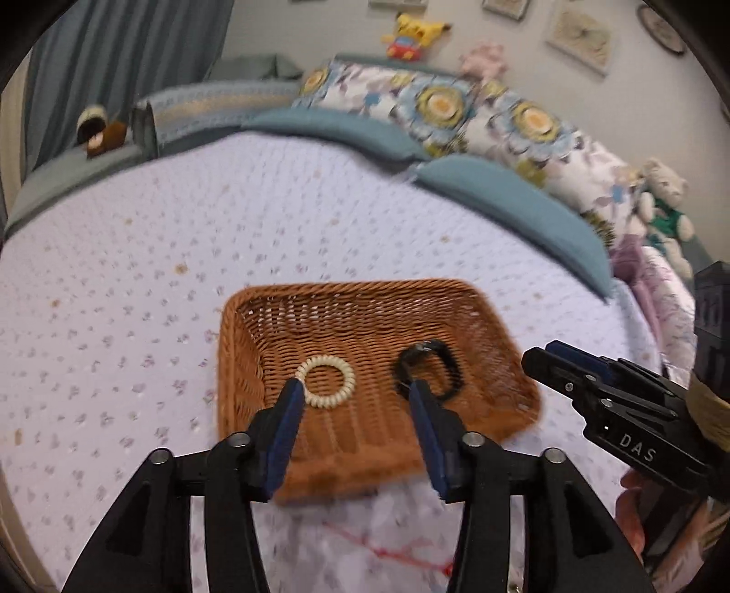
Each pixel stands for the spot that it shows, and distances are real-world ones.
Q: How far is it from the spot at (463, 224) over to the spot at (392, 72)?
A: I'd say 72.0 cm.
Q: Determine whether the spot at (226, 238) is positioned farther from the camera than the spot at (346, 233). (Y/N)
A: N
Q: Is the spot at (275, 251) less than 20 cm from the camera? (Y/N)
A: N
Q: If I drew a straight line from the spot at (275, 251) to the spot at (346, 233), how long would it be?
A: Straight line: 14.0 cm.
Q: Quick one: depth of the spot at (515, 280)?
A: Its depth is about 49.7 cm.
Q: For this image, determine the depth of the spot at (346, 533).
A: About 17.4 cm.
